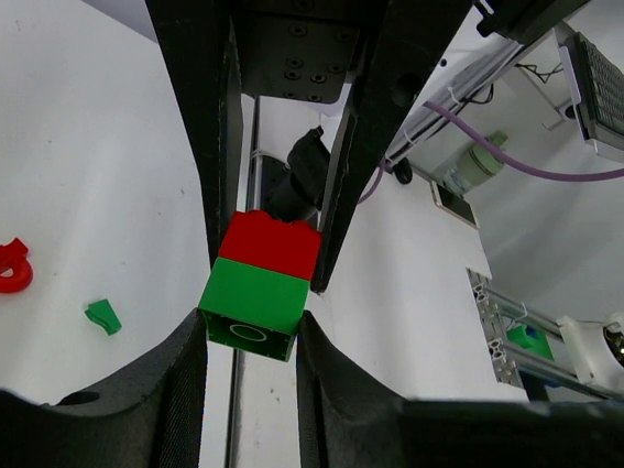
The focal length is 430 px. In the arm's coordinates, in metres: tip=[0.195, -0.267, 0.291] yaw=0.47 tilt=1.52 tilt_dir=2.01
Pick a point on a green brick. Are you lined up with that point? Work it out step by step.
Green brick: pixel (253, 297)
Going straight down, the gripper lands at: (253, 318)
Gap right in the picture ≈ -0.007 m
Gap up in the picture ≈ -0.001 m
Picture right, in the arm's axes = (cos(yaw), sin(yaw)) = (cos(0.47), sin(0.47)) = (0.892, 0.453)
Picture up, in the arm's axes = (-sin(yaw), cos(yaw)) = (-0.453, 0.892)
Move = gap right * picture right + gap up * picture up = -0.007 * (0.892, 0.453) + (-0.001) * (-0.453, 0.892) = (-0.006, -0.004) m
Goal = tip + move = (0.195, -0.267) + (-0.006, -0.004) = (0.189, -0.271) m
Length of the move = sqrt((-0.006)^2 + (-0.004)^2) = 0.007 m
Lined up (within 0.02 m)? 0.007 < 0.02, so yes
